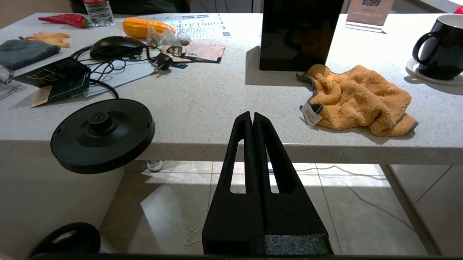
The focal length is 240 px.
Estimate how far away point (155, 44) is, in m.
0.602
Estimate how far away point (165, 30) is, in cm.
59.6
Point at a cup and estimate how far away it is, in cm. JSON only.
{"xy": [439, 51], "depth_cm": 43.2}
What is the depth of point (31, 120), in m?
0.398
